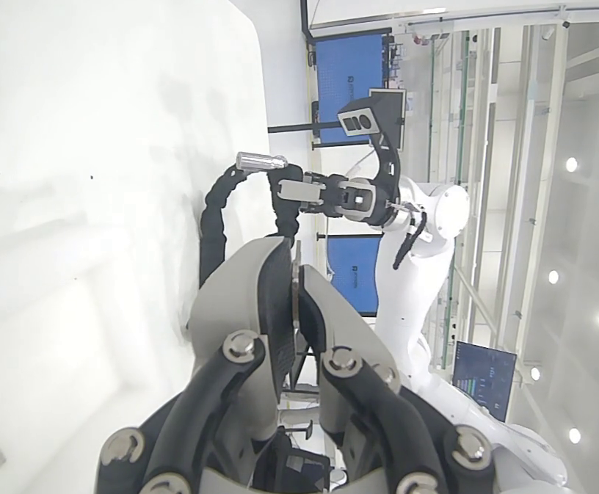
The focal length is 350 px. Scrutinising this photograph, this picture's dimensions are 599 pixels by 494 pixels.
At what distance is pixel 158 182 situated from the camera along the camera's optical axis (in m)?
0.374

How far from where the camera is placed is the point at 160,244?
1.218ft

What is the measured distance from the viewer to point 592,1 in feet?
9.234

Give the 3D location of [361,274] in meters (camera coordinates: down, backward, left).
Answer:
(0.338, -4.243, -0.747)

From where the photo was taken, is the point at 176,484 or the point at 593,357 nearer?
the point at 176,484

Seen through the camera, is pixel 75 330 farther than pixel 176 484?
Yes

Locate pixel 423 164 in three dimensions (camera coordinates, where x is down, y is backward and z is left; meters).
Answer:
(-1.064, -4.581, -1.591)

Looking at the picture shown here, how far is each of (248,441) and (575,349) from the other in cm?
526.2

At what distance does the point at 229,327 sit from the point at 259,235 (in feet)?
1.979

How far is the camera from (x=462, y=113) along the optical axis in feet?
14.286

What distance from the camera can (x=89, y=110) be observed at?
0.931ft

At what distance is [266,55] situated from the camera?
2835 millimetres

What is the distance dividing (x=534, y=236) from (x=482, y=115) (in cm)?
159.7

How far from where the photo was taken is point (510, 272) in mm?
4456

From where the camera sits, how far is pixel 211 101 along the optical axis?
1.665 ft

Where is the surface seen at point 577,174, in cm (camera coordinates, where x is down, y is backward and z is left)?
(-83.7, -400.2, -318.2)

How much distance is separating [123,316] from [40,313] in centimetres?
8.1

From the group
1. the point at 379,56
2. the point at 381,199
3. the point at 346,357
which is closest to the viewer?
the point at 346,357

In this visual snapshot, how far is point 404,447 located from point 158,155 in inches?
15.00

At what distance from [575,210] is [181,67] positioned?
491.4 centimetres

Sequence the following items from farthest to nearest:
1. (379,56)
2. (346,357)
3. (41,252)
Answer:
(379,56)
(41,252)
(346,357)

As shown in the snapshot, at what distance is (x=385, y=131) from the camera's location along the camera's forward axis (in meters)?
0.408

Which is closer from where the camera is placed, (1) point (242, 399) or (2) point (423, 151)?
(1) point (242, 399)
